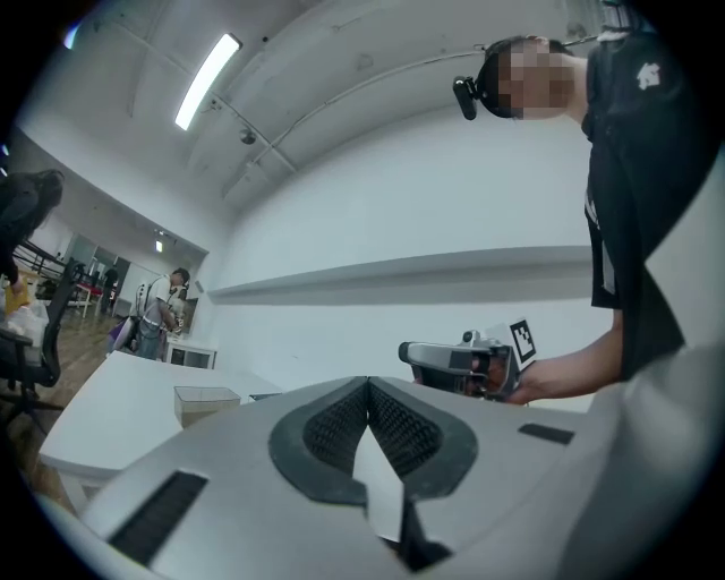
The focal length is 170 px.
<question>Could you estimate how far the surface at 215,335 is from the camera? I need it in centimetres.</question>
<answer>173.8 cm</answer>
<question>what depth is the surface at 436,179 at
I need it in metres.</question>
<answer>0.776 m</answer>
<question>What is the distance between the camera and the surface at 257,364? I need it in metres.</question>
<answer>1.165 m</answer>
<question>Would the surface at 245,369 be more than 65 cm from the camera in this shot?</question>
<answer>yes</answer>
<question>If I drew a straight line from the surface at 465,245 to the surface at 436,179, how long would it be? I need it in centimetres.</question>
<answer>45.4 cm</answer>
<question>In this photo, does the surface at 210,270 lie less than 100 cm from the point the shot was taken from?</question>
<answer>no</answer>
